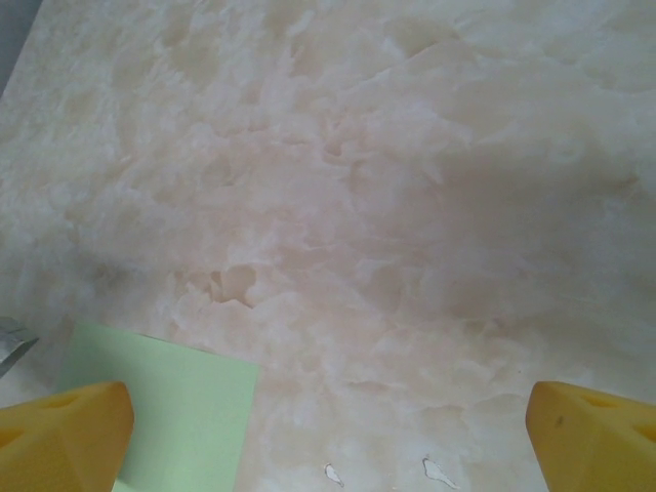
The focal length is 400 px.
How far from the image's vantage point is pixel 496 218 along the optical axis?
19.9 cm

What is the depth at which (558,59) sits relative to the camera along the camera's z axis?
0.21 metres

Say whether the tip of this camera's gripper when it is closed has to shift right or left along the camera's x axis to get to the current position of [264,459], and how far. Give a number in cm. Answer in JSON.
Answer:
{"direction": "left", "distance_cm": 3.6}

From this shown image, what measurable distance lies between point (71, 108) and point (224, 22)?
0.22m

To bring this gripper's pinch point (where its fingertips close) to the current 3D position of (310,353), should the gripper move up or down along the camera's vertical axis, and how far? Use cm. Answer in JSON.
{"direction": "down", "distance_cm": 2.2}

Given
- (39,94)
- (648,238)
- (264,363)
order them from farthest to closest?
1. (39,94)
2. (264,363)
3. (648,238)

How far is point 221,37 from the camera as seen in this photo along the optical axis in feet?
1.15

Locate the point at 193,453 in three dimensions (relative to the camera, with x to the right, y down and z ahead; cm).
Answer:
(-8.3, 12.4, 24.5)

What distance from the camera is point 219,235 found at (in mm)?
285

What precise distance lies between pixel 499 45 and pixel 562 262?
5.06 inches

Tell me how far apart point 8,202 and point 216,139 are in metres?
0.32

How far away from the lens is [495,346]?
18.4cm

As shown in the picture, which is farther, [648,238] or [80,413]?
[648,238]

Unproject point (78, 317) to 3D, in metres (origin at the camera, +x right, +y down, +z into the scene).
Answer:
(-0.210, 0.056, 0.336)

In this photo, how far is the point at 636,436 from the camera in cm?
6.6

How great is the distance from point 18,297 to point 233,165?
0.27 meters

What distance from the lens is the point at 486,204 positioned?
0.668ft

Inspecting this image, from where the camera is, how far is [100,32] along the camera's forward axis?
0.47m

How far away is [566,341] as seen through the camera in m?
0.17

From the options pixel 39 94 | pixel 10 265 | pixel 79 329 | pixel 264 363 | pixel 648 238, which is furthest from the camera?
pixel 39 94

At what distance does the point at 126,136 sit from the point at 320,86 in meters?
0.21

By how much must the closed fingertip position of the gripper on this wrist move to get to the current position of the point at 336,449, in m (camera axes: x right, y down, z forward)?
(0.004, 0.066, 0.111)

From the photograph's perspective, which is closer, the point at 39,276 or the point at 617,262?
the point at 617,262

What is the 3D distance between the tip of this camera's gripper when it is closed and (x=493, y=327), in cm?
12.0

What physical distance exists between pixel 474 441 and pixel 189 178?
26.5 cm

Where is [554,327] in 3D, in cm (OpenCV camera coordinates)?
(9.9, 3.4, 17.5)

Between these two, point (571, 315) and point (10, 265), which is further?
point (10, 265)
